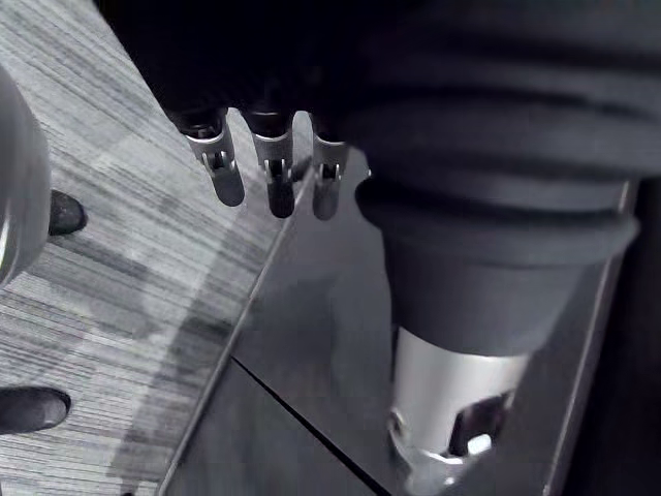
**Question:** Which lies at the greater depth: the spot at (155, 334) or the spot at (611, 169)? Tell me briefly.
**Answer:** It would be the spot at (155, 334).

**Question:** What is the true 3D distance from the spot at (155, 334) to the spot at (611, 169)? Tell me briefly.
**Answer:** That's roughly 26.1 in.

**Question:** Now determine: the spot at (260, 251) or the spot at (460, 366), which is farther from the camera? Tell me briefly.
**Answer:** It would be the spot at (260, 251).

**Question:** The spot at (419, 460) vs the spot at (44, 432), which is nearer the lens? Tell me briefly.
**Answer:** Going with the spot at (419, 460).

